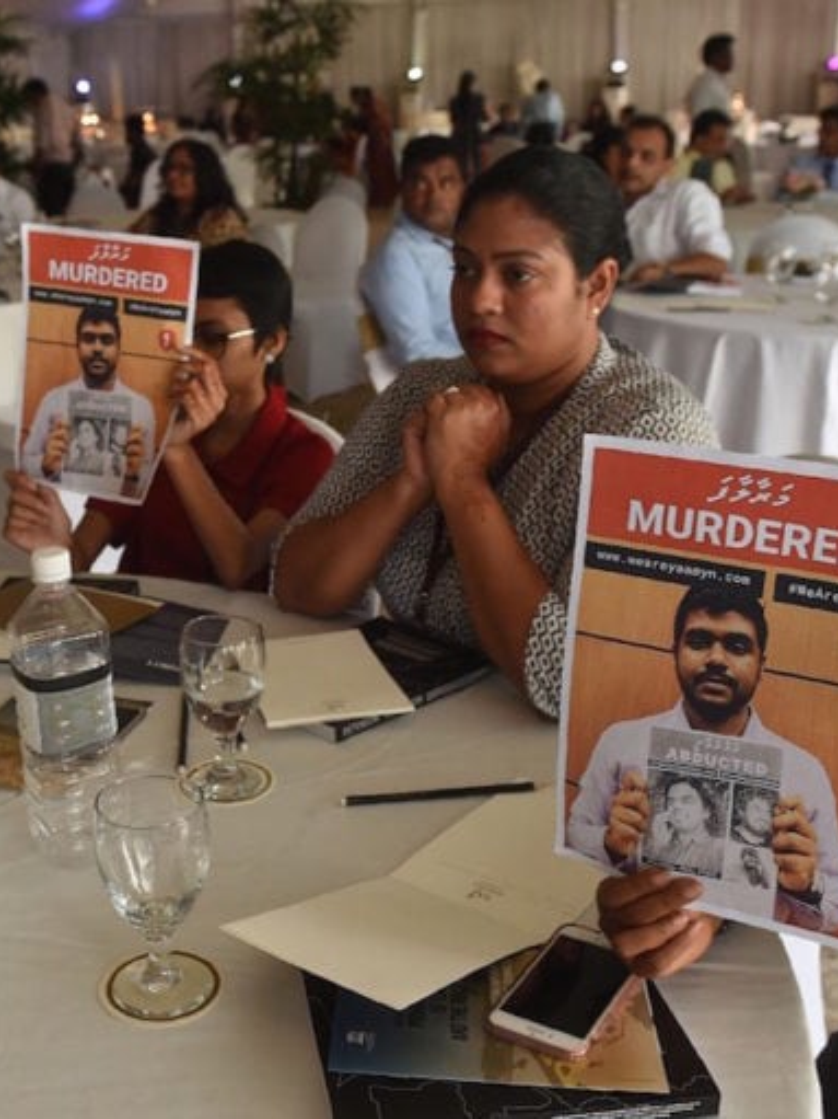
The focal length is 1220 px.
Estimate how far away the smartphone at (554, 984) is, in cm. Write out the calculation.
Edge pixels: (604, 937), (518, 1041)
True span across the line of sight ≈ 11.1 cm
Span in the image = √((604 - 518)² + (1041 - 937)²) = 135 px
Distance from the camera = focal length · true span / span in the image = 1220 · 11.1 / 135 = 100.3 cm
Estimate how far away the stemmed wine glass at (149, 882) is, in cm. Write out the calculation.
Edge pixels: (148, 772), (165, 1022)
True span across the line of sight ≈ 21.5 cm
Span in the image = √((165 - 148)² + (1022 - 772)²) = 251 px
Distance from the camera = focal length · true span / span in the image = 1220 · 21.5 / 251 = 104.5 cm
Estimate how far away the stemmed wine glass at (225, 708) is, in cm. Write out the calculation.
Edge pixels: (219, 614), (229, 803)
True span across the line of sight ≈ 22.4 cm
Span in the image = √((229 - 219)² + (803 - 614)²) = 189 px
Distance from the camera = focal length · true span / span in the image = 1220 · 22.4 / 189 = 144.6 cm
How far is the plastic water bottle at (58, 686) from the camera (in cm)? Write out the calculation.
Edge pixels: (50, 547), (80, 860)
True span across the line of sight ≈ 35.6 cm
Span in the image = √((80 - 50)² + (860 - 547)²) = 314 px
Distance from the camera = focal length · true span / span in the image = 1220 · 35.6 / 314 = 138.3 cm
